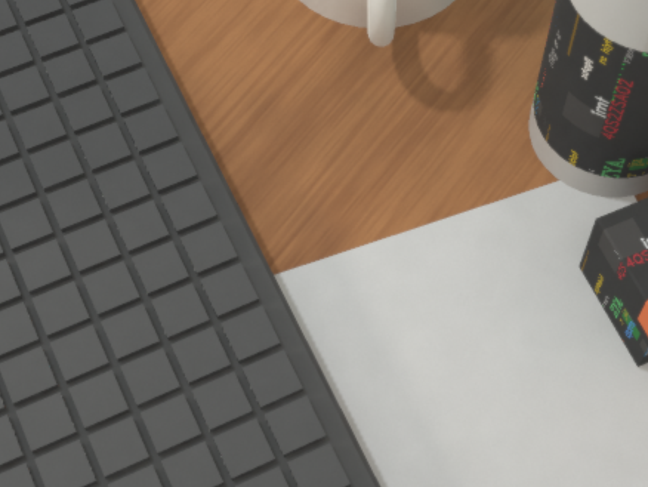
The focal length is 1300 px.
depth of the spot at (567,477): 45 centimeters
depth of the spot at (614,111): 45 centimeters
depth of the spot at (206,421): 45 centimeters
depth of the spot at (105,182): 49 centimeters
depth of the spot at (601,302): 48 centimeters
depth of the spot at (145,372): 46 centimeters
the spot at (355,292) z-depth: 49 centimeters
